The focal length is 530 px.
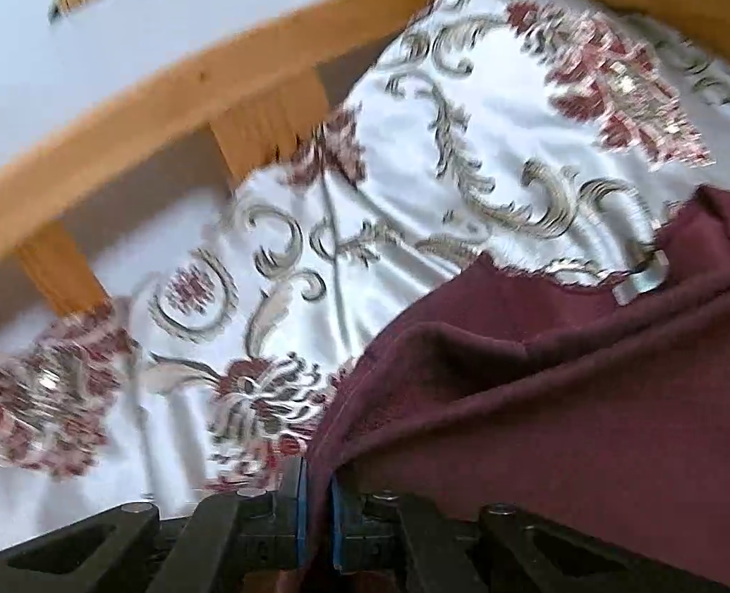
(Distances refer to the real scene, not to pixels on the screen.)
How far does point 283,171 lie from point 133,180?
129 millimetres

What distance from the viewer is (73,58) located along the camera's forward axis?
38.5cm

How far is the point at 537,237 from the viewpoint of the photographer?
333mm

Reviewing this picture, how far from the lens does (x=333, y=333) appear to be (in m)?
0.323

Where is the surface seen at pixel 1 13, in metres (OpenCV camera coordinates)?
(-0.297, -0.253, 0.329)

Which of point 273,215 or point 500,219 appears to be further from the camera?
point 273,215

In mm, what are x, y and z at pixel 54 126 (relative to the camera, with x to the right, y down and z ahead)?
(-264, -156, 393)

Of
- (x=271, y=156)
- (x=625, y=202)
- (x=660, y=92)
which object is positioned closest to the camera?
(x=625, y=202)

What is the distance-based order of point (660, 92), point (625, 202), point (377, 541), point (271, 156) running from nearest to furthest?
point (377, 541) → point (625, 202) → point (660, 92) → point (271, 156)

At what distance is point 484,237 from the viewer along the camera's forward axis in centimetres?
34.2

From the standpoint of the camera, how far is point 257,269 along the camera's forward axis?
388 millimetres

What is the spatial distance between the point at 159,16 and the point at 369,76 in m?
0.200

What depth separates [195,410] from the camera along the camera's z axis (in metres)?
0.312

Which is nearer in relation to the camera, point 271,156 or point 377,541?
point 377,541

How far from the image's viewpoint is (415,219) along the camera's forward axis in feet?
1.184

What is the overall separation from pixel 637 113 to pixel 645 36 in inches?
4.74

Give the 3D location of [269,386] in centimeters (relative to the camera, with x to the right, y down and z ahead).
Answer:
(-5.6, 5.3, 30.9)

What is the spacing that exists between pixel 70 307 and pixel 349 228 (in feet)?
0.775

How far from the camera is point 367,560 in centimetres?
9.5

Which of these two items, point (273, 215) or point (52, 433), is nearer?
point (52, 433)

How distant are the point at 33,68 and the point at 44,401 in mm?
284

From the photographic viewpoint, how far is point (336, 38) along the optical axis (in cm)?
45.3

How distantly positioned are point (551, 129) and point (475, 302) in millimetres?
156
